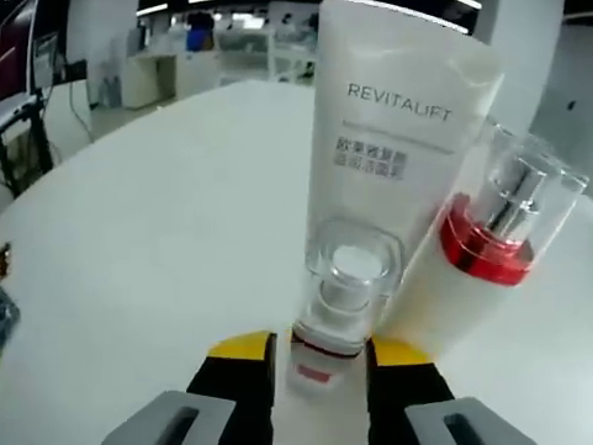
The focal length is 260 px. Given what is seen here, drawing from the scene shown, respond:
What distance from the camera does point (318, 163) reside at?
0.08 m

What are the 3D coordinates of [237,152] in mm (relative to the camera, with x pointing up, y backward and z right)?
(106, -379, -91)

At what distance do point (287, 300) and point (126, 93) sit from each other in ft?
12.00

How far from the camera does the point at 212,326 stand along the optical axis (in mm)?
173

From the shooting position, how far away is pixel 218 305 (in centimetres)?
18.7

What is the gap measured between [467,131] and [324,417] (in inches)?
6.57

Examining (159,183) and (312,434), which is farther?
(159,183)

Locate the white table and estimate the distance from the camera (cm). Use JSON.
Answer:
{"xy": [157, 265], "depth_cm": 20.6}

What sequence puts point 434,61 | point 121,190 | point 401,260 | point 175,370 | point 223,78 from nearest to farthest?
point 434,61 → point 401,260 → point 175,370 → point 121,190 → point 223,78

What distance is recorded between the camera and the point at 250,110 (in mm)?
551

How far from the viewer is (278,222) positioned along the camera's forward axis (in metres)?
0.27

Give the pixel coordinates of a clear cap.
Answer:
(339,306)

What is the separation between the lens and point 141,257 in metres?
0.21

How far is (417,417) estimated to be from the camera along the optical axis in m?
0.05

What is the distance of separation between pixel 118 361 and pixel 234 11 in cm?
482.6

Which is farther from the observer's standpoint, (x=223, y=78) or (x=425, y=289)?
(x=223, y=78)

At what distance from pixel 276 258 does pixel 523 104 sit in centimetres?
290.7

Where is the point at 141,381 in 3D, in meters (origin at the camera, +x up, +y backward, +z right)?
(-0.106, -0.129, -0.107)

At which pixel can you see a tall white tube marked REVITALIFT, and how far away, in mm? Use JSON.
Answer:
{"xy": [391, 144], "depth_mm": 70}

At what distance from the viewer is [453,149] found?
66mm
